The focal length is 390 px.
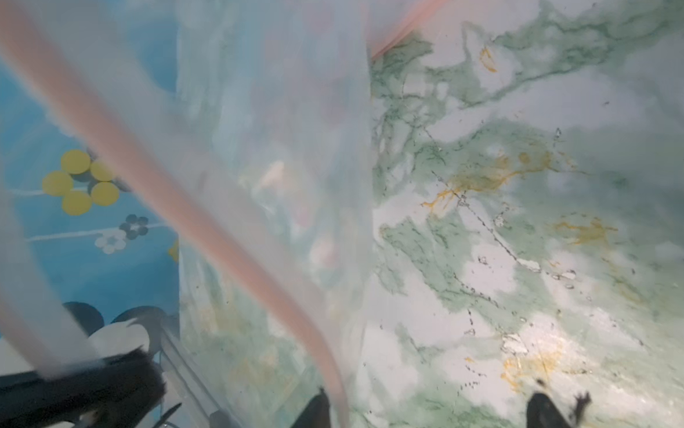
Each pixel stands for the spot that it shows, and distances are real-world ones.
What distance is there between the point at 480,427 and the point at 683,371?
0.094 m

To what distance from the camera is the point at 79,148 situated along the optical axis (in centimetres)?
52.8

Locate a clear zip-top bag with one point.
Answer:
(261, 96)

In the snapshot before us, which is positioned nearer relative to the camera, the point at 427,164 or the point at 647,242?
the point at 647,242

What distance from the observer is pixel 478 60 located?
168 millimetres

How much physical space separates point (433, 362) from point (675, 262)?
12.2 cm

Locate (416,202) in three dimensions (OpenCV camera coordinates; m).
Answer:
(0.041, -0.006, 0.205)

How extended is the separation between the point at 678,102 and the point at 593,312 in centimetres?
7.6

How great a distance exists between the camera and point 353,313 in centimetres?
25.5

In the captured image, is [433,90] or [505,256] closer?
[505,256]

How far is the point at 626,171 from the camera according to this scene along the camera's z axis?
0.123 metres

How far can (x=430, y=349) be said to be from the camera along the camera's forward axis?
20.3 centimetres

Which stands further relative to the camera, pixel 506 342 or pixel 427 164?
pixel 427 164

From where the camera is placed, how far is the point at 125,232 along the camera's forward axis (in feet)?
1.876

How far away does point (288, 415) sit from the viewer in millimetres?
332

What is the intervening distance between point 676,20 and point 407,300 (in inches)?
6.52

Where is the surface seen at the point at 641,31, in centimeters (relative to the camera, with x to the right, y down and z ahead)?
(10.4, -5.9, 11.5)

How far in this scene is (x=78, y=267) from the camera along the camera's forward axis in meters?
0.554
